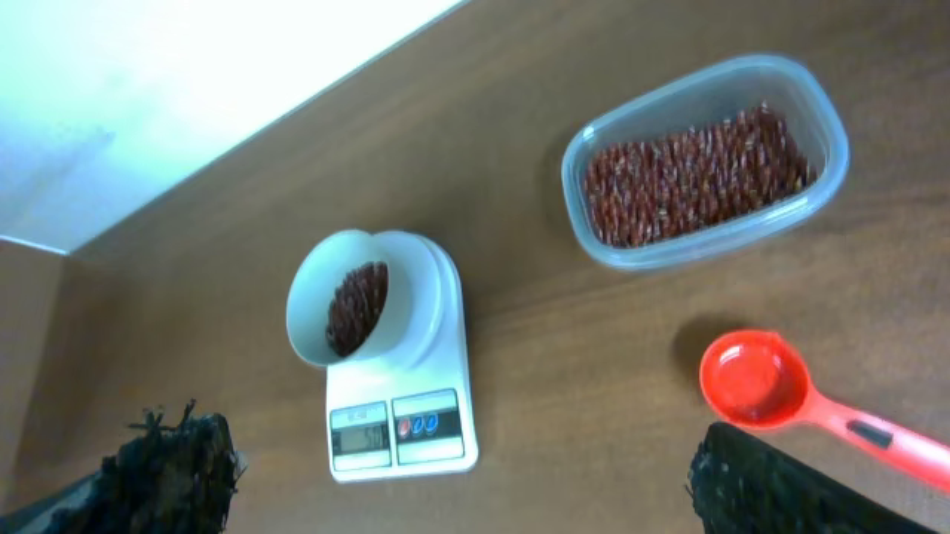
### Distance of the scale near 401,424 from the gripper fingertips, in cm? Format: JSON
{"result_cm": 34.3}

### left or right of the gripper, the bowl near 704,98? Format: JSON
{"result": "right"}

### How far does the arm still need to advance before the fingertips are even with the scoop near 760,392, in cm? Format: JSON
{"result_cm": 17.5}

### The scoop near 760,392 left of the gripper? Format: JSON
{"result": false}

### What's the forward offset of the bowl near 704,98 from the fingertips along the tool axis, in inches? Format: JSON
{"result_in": 10.9}

